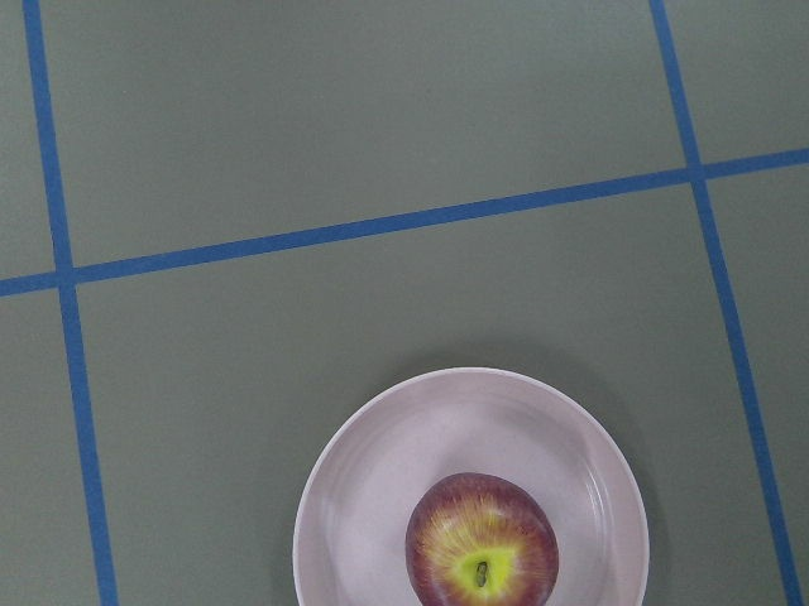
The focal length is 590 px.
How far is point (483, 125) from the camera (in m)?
0.379
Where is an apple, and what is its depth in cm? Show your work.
Position in the image: (480, 542)
Opposite edges: (406, 539), (555, 539)
Size in pixels = 555 - 406 = 149 px
Actual size ≈ 7.4 cm
Distance = focal length × actual size / size in pixels = 590 × 7.4 / 149 = 29.3 cm
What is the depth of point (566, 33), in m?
0.389
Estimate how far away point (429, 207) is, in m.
0.372
